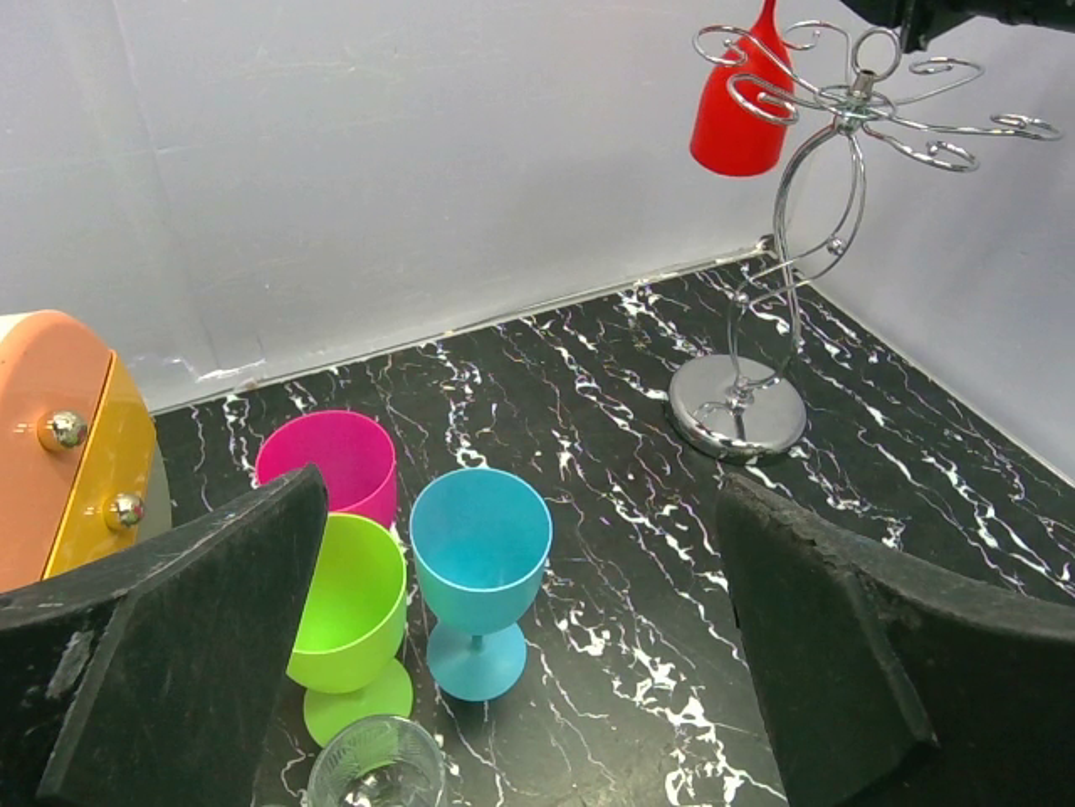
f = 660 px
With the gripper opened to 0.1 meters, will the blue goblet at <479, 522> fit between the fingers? yes
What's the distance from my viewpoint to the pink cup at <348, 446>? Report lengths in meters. The depth is 0.442 meters.
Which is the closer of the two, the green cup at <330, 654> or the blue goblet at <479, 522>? The nearer one is the green cup.
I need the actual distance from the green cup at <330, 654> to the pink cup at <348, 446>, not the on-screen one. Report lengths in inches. Roughly 6.0 inches.
